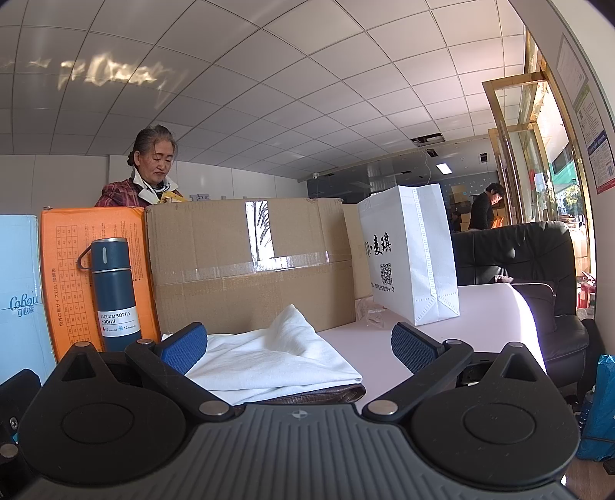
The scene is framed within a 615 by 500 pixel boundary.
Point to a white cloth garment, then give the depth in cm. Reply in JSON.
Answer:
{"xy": [277, 358], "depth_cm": 28.4}

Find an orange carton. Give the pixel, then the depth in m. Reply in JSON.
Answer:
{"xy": [65, 277], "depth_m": 0.347}

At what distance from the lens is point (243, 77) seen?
100.17 inches

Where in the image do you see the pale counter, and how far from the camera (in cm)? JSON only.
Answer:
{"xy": [481, 308], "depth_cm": 50.4}

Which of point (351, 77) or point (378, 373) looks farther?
point (351, 77)

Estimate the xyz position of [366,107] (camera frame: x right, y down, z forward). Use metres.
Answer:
(0.887, -1.946, 3.329)

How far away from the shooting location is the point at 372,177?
5601 mm

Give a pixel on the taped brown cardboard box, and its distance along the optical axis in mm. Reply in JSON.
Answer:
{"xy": [250, 262], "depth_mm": 529}

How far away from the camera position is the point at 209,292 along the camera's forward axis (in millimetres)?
487

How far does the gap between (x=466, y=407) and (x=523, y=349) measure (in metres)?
0.040

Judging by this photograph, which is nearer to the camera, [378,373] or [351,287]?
[378,373]

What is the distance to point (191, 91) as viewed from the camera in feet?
8.617

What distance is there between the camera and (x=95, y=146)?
10.249 feet

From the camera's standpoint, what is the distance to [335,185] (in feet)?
19.769

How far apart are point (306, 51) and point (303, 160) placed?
121.94 inches

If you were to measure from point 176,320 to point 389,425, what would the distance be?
1.539 feet

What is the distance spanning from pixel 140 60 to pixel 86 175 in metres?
2.183

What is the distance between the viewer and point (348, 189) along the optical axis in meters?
5.903

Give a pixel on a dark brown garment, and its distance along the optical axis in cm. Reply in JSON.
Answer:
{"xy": [327, 394], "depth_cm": 26.0}

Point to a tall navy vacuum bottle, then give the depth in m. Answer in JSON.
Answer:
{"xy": [113, 292], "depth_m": 0.356}

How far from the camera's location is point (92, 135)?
2855mm

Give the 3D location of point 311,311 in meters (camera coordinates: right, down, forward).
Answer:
(0.026, 0.115, 0.590)

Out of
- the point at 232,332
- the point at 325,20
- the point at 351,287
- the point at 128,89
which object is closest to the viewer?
the point at 232,332
